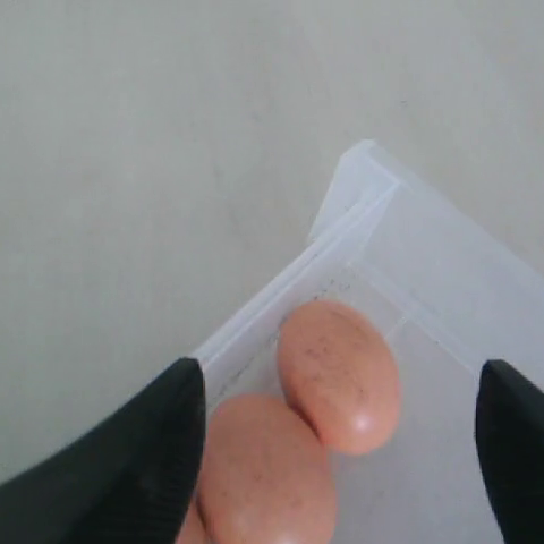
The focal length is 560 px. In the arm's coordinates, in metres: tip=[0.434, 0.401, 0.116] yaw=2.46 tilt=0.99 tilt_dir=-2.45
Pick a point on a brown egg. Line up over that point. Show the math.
Brown egg: at (337, 365)
Going straight down, the gripper lands at: (284, 466)
Error right in the image ≈ 0.016 m
Error up in the image ≈ 0.035 m
Image right, in the arm's axes = (cos(yaw), sin(yaw)) = (cos(2.46), sin(2.46)) = (-0.777, 0.630)
Image up, in the arm's axes = (-sin(yaw), cos(yaw)) = (-0.630, -0.777)
Move = error right * image right + error up * image up = 0.016 * (-0.777, 0.630) + 0.035 * (-0.630, -0.777) = (-0.034, -0.017) m
Goal = tip + move = (0.434, 0.401) + (-0.034, -0.017) = (0.400, 0.384) m
Distance to move = sqrt((-0.034)^2 + (-0.017)^2) = 0.038 m
Already lined up (within 0.02 m)? 0.038 >= 0.02, so no
